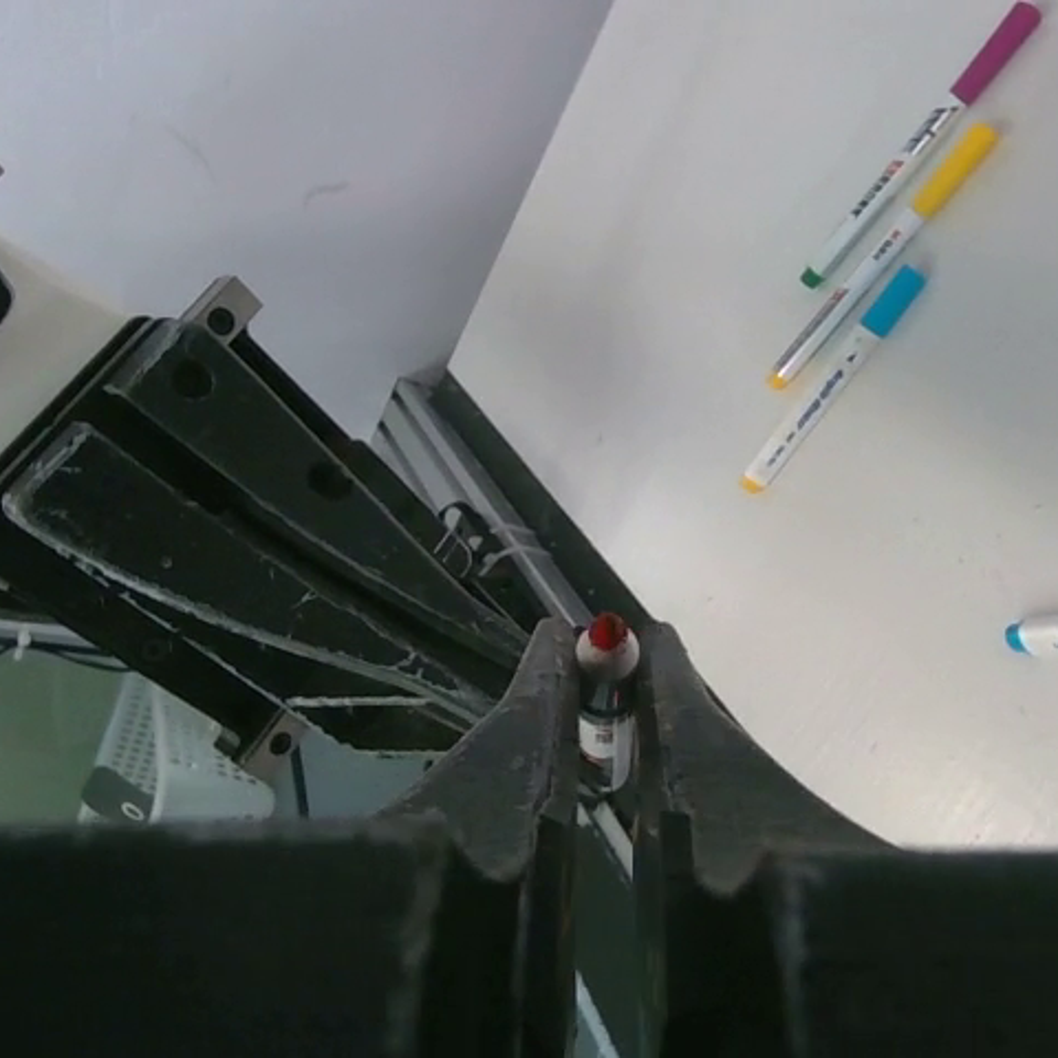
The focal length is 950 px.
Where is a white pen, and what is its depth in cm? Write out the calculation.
Position in the image: (904, 287)
Edges: (749, 493), (916, 270)
Apparent size = sqrt((916 - 749)^2 + (493 - 270)^2) = 279 px
True size: about 12.3 cm
Depth = focal length * true size / apparent size = 950 * 12.3 / 279 = 41.9 cm
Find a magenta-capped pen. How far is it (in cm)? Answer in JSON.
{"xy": [878, 197], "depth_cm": 42.2}
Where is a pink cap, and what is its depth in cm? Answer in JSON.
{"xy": [1008, 45], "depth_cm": 38.7}
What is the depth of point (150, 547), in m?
0.182
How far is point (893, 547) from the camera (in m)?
0.387
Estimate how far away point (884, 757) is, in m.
0.369
